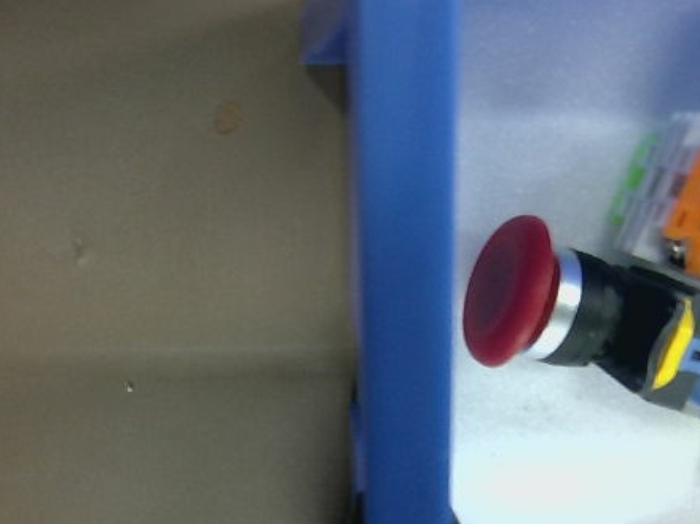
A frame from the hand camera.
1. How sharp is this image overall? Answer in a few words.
Somewhat soft and blurry.
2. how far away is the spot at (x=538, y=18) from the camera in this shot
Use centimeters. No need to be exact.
about 21 centimetres
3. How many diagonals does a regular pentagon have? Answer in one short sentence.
A regular pentagon has five diagonals.
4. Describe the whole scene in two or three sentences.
A blue edge runs from top to bottom, separating a plain brownish-grey surface on the left from a pale surface on the right. On the pale side lies a red mushroom-style push button with a silver collar and a black body. Part of an item with green, grey and orange pieces shows at the right edge.
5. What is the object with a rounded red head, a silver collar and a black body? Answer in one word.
Button
